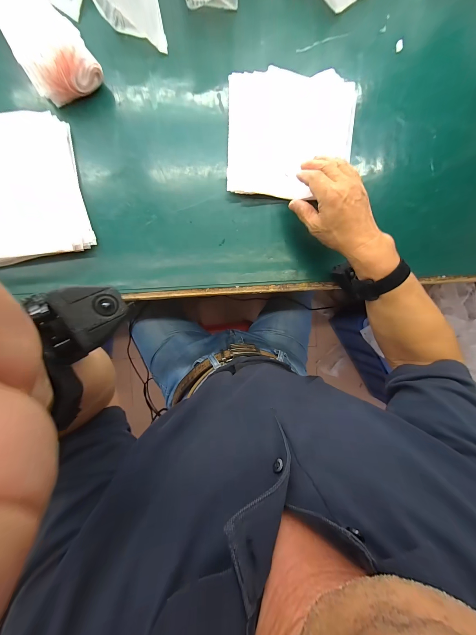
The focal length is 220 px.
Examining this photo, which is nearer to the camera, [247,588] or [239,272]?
[247,588]

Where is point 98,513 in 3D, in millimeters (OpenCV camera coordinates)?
(-109, 152, 169)

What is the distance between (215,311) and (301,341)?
0.614m

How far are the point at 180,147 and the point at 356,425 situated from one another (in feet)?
1.547

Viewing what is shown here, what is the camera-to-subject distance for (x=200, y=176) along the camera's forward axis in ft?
1.183

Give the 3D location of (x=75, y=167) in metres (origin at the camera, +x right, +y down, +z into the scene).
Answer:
(-0.249, -0.229, 0.334)

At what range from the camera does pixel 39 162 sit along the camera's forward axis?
315 mm

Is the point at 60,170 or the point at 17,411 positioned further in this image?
the point at 60,170

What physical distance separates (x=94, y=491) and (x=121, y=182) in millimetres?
399

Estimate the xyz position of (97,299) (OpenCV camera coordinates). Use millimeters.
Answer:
(-69, -9, 107)

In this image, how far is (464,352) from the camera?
0.889 m

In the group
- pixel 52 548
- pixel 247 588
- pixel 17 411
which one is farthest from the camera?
pixel 52 548

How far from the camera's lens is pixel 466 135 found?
423mm

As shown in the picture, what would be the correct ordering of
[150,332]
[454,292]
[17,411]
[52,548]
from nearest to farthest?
[17,411], [52,548], [150,332], [454,292]

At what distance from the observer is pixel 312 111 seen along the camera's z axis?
0.365 meters

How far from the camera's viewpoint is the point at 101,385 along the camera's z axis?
0.190 m

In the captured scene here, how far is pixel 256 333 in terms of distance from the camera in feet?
2.035

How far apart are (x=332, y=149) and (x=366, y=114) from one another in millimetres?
97

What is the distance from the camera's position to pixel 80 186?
1.101ft

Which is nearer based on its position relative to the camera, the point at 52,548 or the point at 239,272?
the point at 52,548

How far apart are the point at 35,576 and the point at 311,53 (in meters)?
0.721

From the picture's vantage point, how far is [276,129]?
1.200ft

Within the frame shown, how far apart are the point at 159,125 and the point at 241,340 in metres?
0.420
